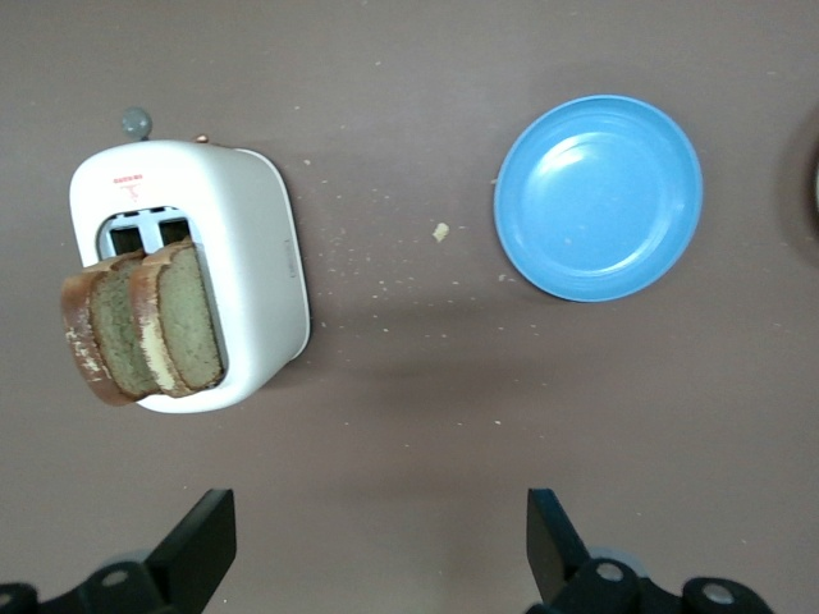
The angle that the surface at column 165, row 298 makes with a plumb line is 6 deg.
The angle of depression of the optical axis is 77 deg.
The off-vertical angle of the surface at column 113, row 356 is 0 deg.
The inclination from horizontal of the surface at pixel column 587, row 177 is 2 deg.
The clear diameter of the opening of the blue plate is 18.7 centimetres.
